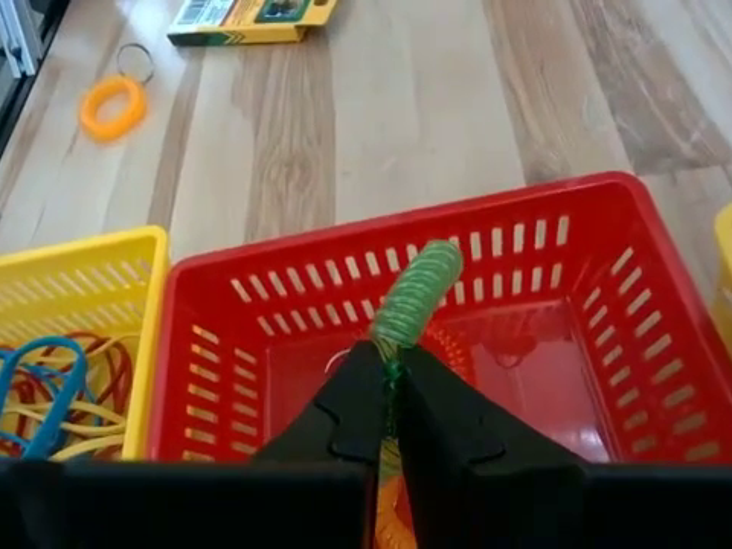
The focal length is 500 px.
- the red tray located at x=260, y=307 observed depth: 7 inches
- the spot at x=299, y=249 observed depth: 6 inches
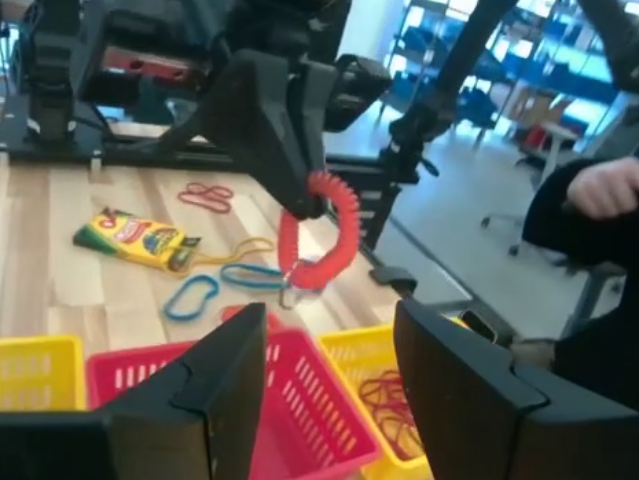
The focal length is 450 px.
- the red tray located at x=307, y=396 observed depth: 13 inches
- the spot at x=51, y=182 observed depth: 21 inches
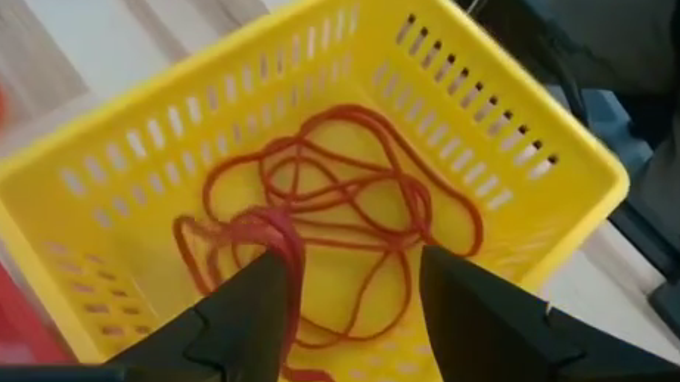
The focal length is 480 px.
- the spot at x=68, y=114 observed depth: 7 inches
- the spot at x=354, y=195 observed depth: 7 inches
